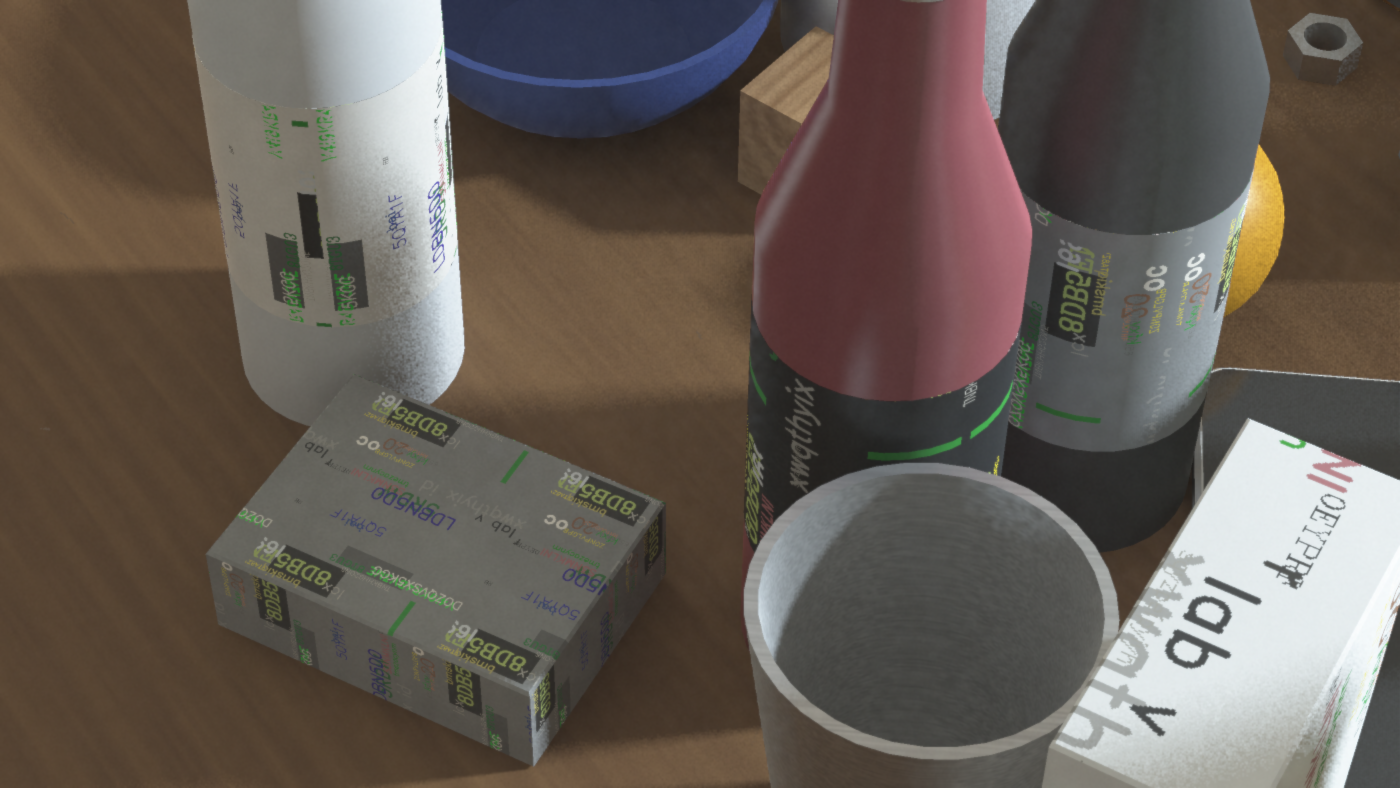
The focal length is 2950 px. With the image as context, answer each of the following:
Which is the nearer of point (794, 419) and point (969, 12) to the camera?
point (969, 12)

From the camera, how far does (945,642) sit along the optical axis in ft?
2.21

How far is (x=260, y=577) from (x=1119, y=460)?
0.695 ft

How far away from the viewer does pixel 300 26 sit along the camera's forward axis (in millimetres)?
677

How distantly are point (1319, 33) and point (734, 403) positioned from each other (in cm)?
22.8

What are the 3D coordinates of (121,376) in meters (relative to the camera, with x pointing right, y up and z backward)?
(-0.155, 0.005, -0.792)

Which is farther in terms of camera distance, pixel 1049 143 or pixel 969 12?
pixel 1049 143

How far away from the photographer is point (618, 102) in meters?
0.81

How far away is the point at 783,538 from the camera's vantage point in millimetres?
631

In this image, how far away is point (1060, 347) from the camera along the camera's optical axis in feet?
2.30

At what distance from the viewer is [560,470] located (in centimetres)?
73.3

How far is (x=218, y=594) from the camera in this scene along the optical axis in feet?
2.38

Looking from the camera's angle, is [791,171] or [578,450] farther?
[578,450]

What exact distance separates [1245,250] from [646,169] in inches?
6.99

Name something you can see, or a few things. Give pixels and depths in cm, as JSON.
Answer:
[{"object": "nut", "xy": [1326, 38], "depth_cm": 88.3}]

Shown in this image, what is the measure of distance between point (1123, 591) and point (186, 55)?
0.33 m

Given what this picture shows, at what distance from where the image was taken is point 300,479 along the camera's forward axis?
2.395 feet

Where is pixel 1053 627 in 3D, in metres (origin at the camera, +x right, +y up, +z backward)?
(0.077, -0.051, -0.647)
